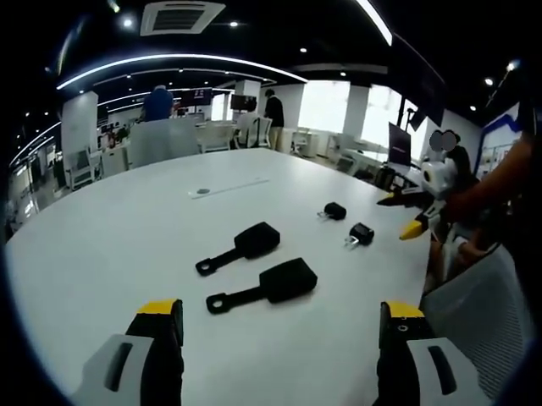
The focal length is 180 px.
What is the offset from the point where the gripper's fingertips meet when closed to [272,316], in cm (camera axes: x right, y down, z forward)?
(-1.2, 7.3, 9.2)

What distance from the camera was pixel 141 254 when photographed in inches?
10.09

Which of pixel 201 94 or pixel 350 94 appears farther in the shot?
pixel 350 94

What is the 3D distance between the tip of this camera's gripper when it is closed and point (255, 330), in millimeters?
114

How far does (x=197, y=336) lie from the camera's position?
6.50 inches

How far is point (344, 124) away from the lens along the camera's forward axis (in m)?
3.99

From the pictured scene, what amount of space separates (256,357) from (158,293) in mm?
165

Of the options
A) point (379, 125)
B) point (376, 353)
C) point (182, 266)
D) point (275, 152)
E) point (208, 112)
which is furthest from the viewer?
point (208, 112)

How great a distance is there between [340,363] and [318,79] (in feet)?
18.76

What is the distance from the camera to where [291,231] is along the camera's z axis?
0.38 meters

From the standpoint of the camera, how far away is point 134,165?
75.8 centimetres

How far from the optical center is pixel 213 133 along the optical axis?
102.88 inches

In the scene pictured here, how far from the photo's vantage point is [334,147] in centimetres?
400.6

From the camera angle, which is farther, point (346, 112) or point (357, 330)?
point (346, 112)

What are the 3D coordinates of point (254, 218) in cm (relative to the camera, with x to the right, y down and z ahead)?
(-5.5, 0.6, 40.5)

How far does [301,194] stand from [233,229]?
0.898 ft

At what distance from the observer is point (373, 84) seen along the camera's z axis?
9.962 feet

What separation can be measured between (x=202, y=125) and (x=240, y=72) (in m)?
3.24

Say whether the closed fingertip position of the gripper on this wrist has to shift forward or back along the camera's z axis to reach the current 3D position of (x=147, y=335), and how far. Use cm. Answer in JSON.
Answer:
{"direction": "back", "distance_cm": 6.3}

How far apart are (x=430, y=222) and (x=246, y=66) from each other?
228.57 inches

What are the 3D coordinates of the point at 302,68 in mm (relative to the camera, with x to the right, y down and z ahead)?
(658, -4077, 3653)

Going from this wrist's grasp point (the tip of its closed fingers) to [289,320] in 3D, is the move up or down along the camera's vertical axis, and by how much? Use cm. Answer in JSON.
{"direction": "down", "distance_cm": 7.7}

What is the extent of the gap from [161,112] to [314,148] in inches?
138.33

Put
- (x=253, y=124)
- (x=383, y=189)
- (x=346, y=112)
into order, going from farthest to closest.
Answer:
(x=346, y=112)
(x=253, y=124)
(x=383, y=189)

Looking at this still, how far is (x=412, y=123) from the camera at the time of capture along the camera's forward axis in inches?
47.42

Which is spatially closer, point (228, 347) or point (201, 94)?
point (228, 347)

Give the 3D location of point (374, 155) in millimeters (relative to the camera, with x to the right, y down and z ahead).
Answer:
(1346, -856, 2157)
